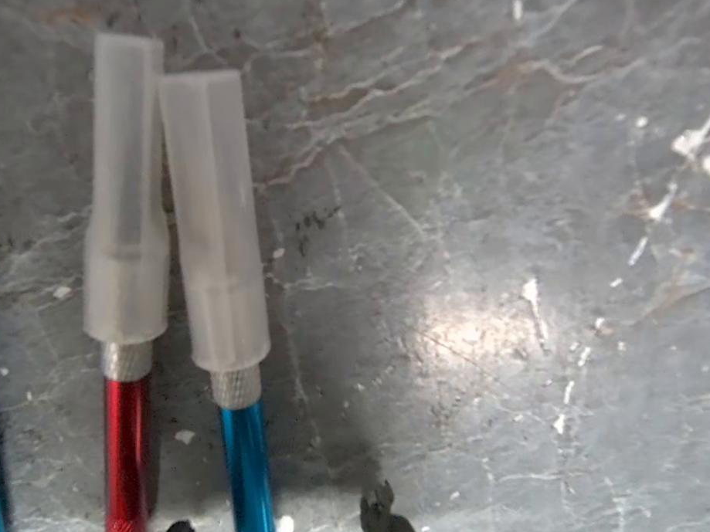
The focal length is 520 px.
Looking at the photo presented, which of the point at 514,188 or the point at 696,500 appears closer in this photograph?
the point at 514,188

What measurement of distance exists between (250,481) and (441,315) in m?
0.04

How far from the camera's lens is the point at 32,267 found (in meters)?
0.08

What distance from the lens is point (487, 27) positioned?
76mm

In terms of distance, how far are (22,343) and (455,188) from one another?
77 mm

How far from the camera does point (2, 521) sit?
92 millimetres

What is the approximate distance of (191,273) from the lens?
79mm

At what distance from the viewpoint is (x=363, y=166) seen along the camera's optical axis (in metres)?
0.08

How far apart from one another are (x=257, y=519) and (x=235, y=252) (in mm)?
49

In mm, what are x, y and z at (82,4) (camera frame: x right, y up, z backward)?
(-38, 34, -68)

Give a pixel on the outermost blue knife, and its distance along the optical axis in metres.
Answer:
[246, 465], 0.091 metres

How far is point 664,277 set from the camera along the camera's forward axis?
0.09 metres

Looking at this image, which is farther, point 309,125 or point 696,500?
point 696,500

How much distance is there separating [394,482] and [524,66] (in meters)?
0.07

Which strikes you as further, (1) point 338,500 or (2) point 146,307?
(1) point 338,500

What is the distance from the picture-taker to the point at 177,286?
8.3cm

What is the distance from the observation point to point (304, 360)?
0.09 m

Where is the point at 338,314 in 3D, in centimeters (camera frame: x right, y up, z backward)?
(-0.4, -0.8, -8.8)
